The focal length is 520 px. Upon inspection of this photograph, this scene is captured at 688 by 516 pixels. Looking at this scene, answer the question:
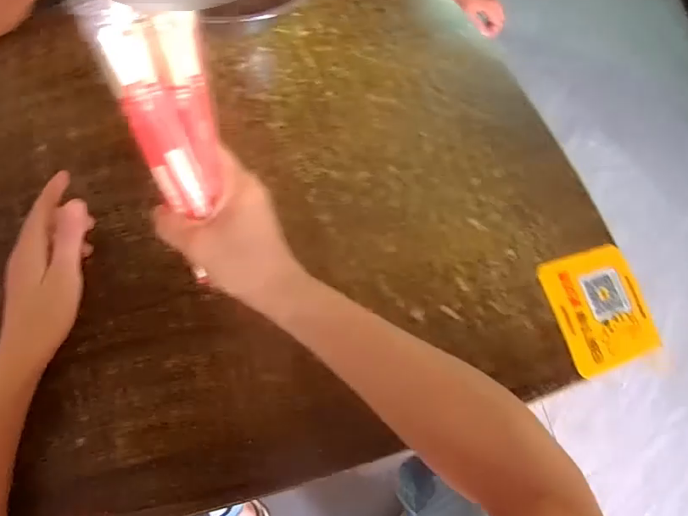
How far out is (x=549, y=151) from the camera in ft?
1.554

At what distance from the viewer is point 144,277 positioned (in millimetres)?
372

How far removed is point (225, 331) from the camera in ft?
1.201

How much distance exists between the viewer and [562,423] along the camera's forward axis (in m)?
1.147

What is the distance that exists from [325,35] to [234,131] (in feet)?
0.512

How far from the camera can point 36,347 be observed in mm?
302

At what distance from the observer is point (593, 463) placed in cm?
106.9

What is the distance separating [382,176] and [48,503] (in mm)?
371

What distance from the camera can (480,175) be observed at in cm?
44.8

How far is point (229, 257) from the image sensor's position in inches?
12.94

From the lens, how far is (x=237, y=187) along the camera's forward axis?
0.332 meters

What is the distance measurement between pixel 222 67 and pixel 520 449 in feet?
1.368

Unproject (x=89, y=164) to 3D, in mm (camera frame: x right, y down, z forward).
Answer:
(-224, -90, 424)

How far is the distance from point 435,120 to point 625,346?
261mm

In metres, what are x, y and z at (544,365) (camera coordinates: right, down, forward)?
(0.157, 0.078, 0.378)

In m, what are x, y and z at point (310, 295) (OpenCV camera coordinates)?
(-0.021, 0.024, 0.331)

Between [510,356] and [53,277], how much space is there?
1.094ft
